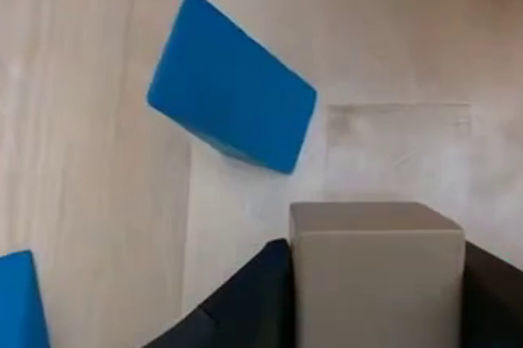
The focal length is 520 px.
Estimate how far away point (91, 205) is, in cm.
17.9
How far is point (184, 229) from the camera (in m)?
0.174
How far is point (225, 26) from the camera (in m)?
0.133
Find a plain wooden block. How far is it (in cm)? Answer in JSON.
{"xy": [377, 304], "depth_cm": 8.7}
